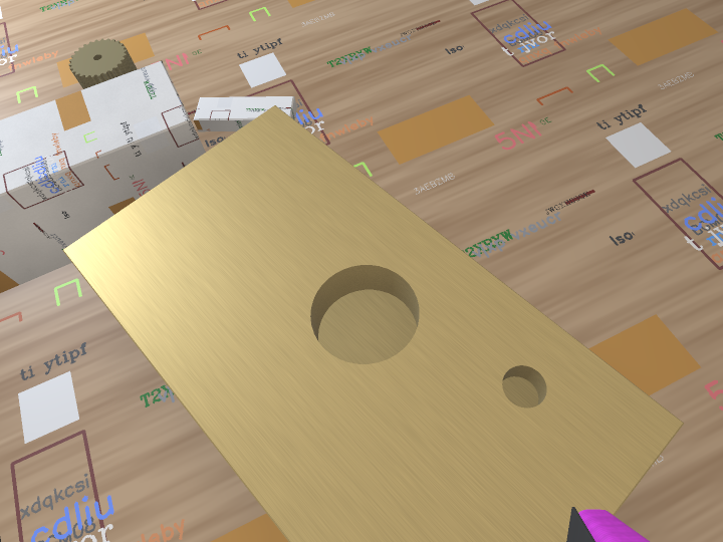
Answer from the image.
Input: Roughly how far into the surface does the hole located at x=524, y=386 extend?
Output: 12mm
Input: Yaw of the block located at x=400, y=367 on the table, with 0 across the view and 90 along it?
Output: 46°
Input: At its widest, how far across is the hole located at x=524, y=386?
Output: 15mm
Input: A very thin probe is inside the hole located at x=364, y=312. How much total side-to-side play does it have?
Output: 41mm
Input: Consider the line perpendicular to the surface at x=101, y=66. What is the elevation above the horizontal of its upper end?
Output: 90°
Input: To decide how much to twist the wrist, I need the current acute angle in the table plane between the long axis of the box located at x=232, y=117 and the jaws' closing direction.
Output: 3°
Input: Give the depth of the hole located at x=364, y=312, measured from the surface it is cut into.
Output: 21mm
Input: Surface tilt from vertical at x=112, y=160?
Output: 0°
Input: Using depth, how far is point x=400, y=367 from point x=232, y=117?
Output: 202mm
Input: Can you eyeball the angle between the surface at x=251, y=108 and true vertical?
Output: 90°
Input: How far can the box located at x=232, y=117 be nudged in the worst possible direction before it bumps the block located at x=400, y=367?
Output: 35mm
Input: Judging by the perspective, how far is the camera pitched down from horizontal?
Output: 60°
